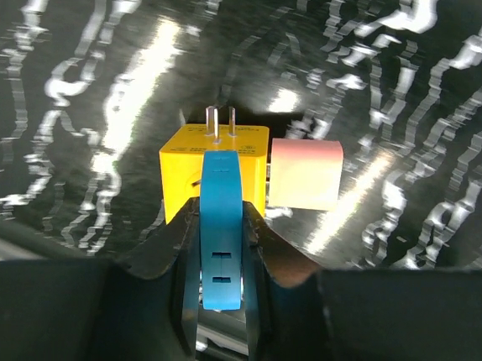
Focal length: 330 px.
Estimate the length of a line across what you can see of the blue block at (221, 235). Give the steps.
Physical span ≈ 6.3 cm
Endpoints: (221, 151), (221, 310)
Span in pixels = 310 − 151 = 159 px
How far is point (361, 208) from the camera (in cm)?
26.7
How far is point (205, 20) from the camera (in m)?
0.212
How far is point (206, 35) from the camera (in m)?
0.215
